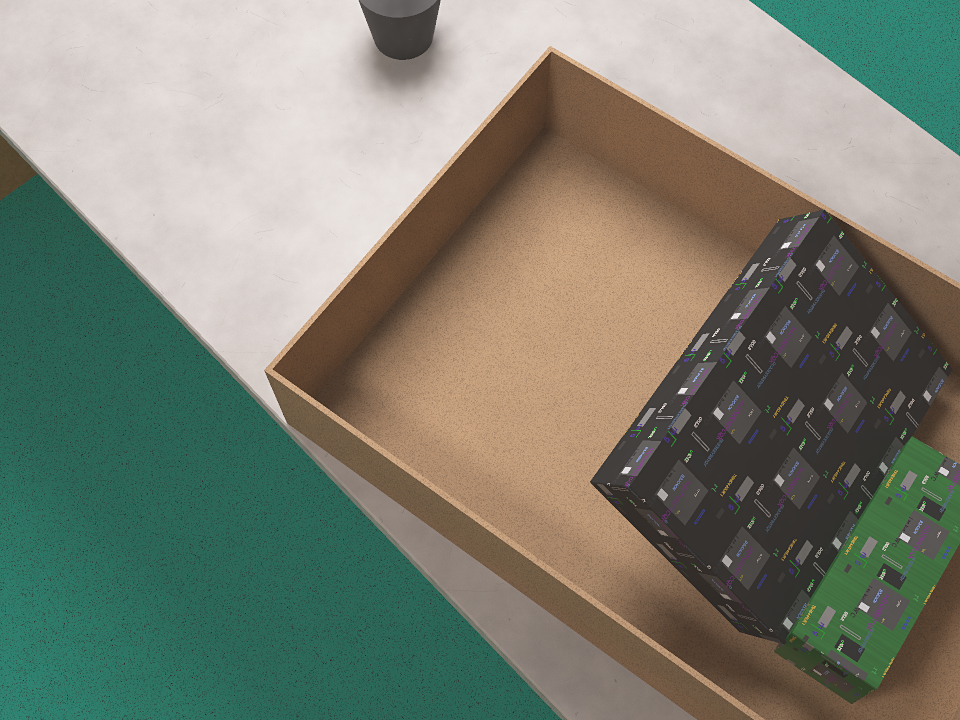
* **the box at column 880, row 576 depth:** 87.2 cm
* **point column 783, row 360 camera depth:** 88.8 cm
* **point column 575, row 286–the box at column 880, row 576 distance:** 37.3 cm
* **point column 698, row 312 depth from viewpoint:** 104.5 cm
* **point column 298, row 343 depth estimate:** 90.8 cm
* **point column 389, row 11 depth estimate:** 108.8 cm
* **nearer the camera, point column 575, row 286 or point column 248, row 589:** point column 575, row 286
